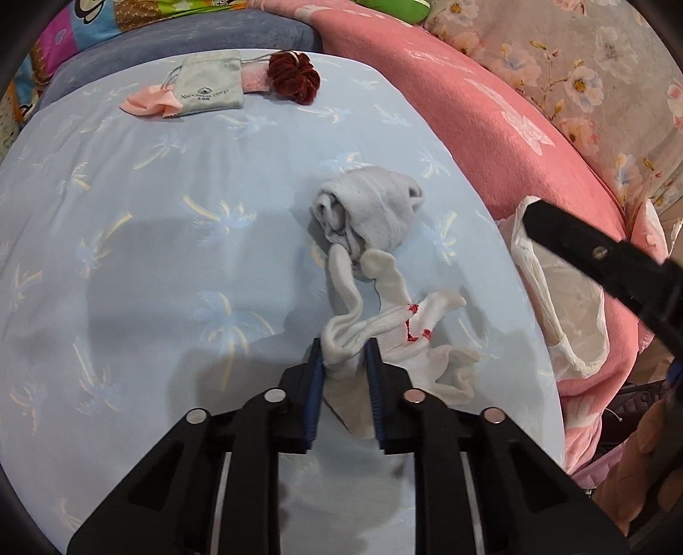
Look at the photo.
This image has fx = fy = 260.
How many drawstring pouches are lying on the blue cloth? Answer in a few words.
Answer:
One pouch
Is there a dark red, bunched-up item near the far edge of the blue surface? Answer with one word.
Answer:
Yes
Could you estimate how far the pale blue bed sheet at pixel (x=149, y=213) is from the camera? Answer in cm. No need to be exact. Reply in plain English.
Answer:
From where the picture was taken, the pale blue bed sheet at pixel (x=149, y=213) is about 13 cm away.
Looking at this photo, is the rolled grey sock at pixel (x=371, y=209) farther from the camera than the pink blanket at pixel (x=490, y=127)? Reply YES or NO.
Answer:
NO
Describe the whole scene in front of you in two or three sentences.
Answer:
My black gripper is reaching over a pale blue cloth printed with palm trees, where a white fabric item with red marks lies next to a rolled grey cloth. Near the far edge are a small drawstring pouch, some pink items and a dark red bunched-up one. Pink and floral fabrics surround the surface, and a white bag and part of a person's hand are on the right.
